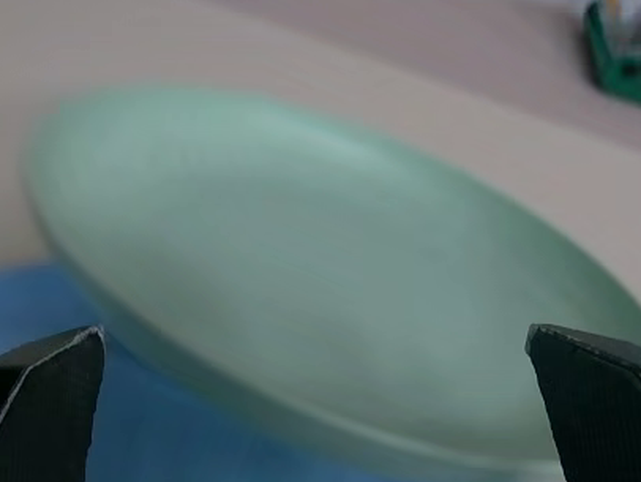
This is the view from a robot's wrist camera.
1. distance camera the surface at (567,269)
Roughly 22.3 centimeters from the viewpoint.
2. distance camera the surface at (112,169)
Roughly 19.1 centimeters from the viewpoint.
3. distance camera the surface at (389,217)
Roughly 23.3 centimeters from the viewpoint.
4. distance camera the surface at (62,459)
Roughly 7.8 centimeters from the viewpoint.
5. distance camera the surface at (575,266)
Roughly 22.4 centimeters from the viewpoint.
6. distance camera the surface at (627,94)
Roughly 44.2 centimeters from the viewpoint.
